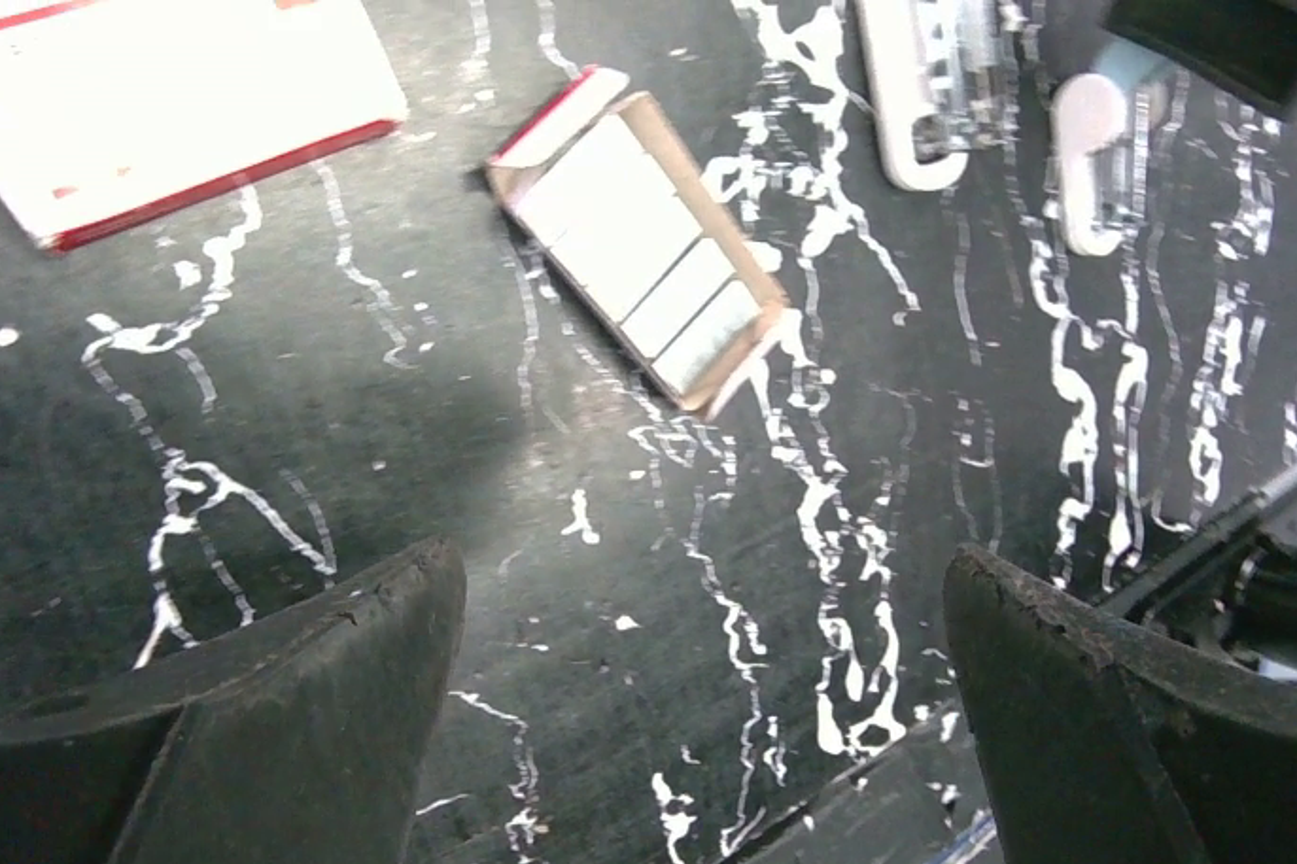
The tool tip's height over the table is 8 cm.
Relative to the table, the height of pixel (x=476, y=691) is 0 cm.
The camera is 20 cm above the table.
